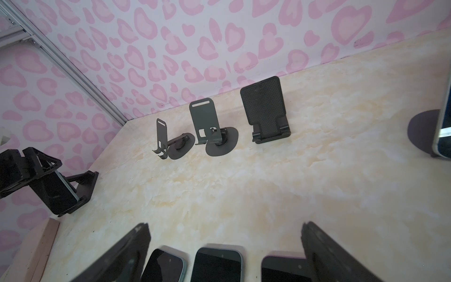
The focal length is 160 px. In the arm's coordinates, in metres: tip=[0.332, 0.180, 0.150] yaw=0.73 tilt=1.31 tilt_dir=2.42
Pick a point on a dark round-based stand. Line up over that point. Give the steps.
Dark round-based stand: at (215, 150)
Where the gripper would land: (272, 273)
Gap right in the image ≈ -0.081 m
Gap up in the image ≈ 0.214 m
Image right, in the arm's axes = (cos(yaw), sin(yaw)) = (cos(0.73), sin(0.73)) = (0.745, 0.667)
Image up, in the arm's axes = (-sin(yaw), cos(yaw)) = (-0.667, 0.745)
Move = gap right · image right + gap up · image up = -0.081 · (0.745, 0.667) + 0.214 · (-0.667, 0.745) = (-0.203, 0.105) m
Target = tip + move = (0.332, 0.180) + (-0.203, 0.105) = (0.129, 0.285) m
Length of the move = √((-0.203)² + 0.105²) = 0.229 m
Lined up before moving (within 0.02 m)? 0.229 ≥ 0.02, so no
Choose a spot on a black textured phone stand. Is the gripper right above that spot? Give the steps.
Black textured phone stand: at (262, 96)
Where the gripper would land: (272, 273)
Gap right in the image ≈ 0.049 m, after correcting for the viewing angle (in raw pixels, the point is left of the landing spot)
Gap up in the image ≈ 0.217 m
Image right, in the arm's axes = (cos(yaw), sin(yaw)) = (cos(0.73), sin(0.73)) = (0.745, 0.667)
Image up, in the arm's axes = (-sin(yaw), cos(yaw)) = (-0.667, 0.745)
Move = gap right · image right + gap up · image up = 0.049 · (0.745, 0.667) + 0.217 · (-0.667, 0.745) = (-0.108, 0.194) m
Target = tip + move = (0.332, 0.180) + (-0.108, 0.194) = (0.224, 0.374) m
Length of the move = √((-0.108)² + 0.194²) = 0.222 m
Lined up (within 0.02 m)? 0.222 ≥ 0.02, so no
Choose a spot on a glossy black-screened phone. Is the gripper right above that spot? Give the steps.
Glossy black-screened phone: at (166, 266)
Where the gripper would land: (272, 273)
Gap right in the image ≈ -0.151 m
Gap up in the image ≈ 0.017 m
Image right, in the arm's axes = (cos(yaw), sin(yaw)) = (cos(0.73), sin(0.73)) = (0.745, 0.667)
Image up, in the arm's axes = (-sin(yaw), cos(yaw)) = (-0.667, 0.745)
Move = gap right · image right + gap up · image up = -0.151 · (0.745, 0.667) + 0.017 · (-0.667, 0.745) = (-0.124, -0.088) m
Target = tip + move = (0.332, 0.180) + (-0.124, -0.088) = (0.208, 0.092) m
Length of the move = √((-0.124)² + (-0.088)²) = 0.152 m
Lined up (within 0.02 m)? 0.152 ≥ 0.02, so no
